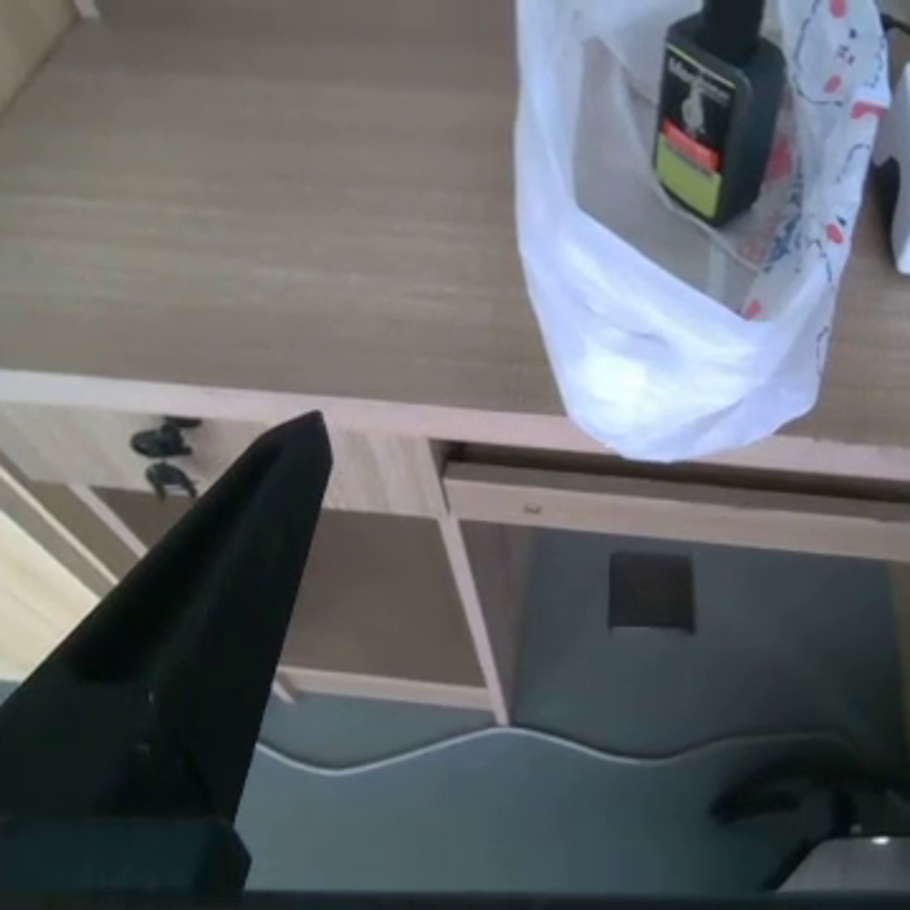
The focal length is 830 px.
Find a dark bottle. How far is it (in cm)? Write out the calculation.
Position in the image: (724, 61)
Opposite edges: (661, 105), (775, 116)
Apparent size = √((775 - 661)² + (116 - 105)²) = 115 px
Real size ≈ 6.3 cm
Depth = focal length · real size / apparent size = 830 · 6.3 / 115 = 45.5 cm
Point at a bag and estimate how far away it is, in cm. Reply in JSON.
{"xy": [683, 307], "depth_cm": 31.9}
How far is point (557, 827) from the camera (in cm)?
97.5
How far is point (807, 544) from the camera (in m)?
0.532
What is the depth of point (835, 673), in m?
1.073
